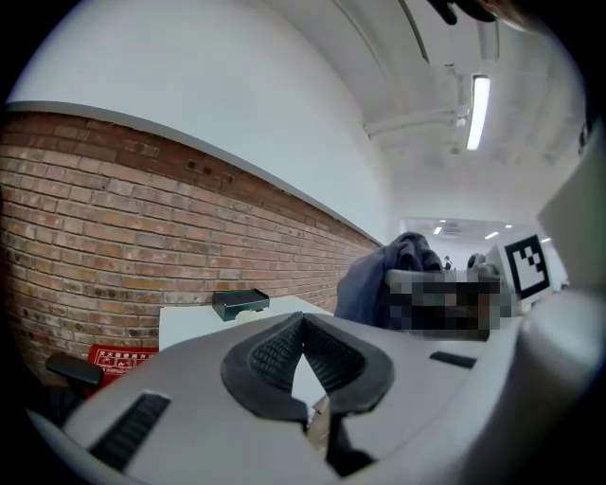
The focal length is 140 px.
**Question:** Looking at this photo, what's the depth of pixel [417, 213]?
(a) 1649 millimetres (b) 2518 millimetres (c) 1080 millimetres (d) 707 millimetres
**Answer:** b

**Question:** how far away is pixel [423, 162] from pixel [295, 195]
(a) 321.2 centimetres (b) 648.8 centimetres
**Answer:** a

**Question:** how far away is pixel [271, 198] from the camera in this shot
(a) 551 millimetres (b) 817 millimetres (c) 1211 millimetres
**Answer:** b

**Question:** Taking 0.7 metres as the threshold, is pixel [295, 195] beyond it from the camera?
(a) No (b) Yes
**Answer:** b

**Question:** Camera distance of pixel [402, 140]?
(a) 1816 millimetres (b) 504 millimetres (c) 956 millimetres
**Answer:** a

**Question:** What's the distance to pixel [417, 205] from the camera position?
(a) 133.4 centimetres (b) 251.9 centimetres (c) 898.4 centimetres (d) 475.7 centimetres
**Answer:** b

